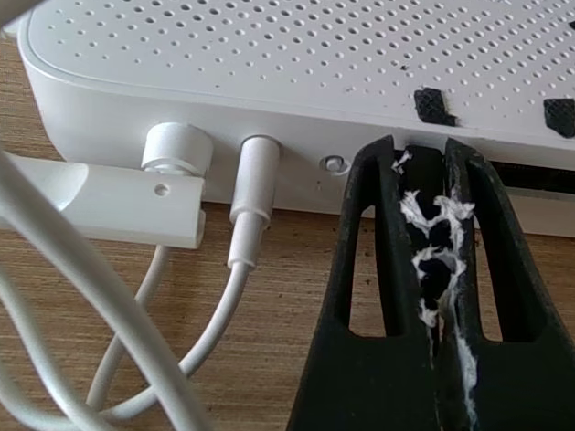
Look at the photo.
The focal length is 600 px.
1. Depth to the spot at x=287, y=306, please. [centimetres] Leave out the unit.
13.9
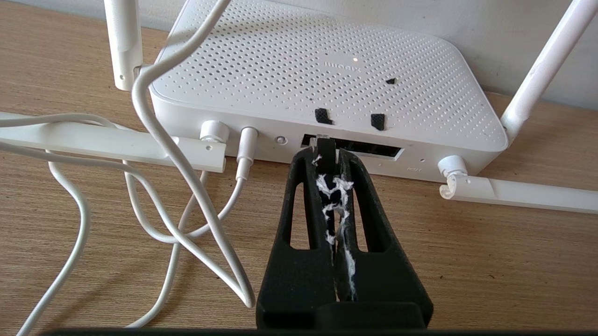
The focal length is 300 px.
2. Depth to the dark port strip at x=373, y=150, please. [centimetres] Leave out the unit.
17.6
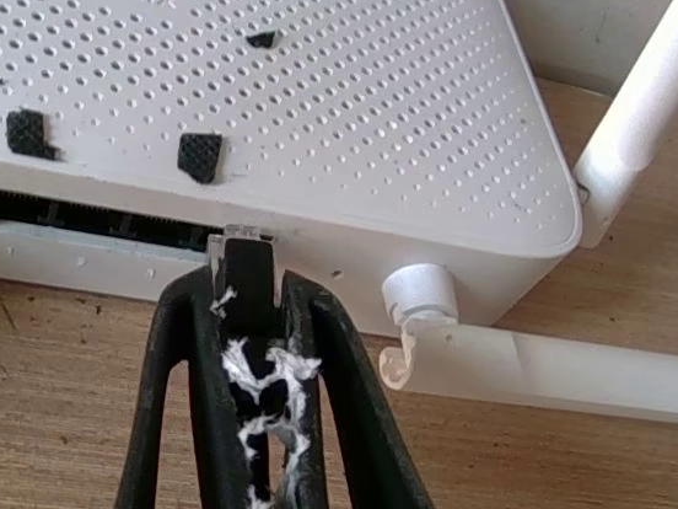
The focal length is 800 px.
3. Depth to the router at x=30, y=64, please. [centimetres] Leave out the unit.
14.4
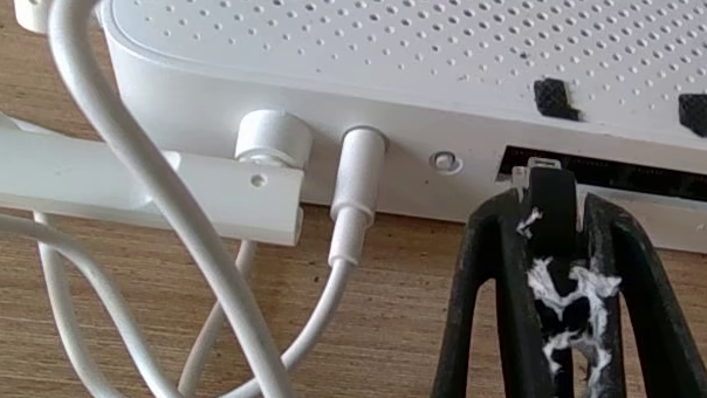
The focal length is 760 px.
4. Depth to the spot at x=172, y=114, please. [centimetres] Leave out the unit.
16.0
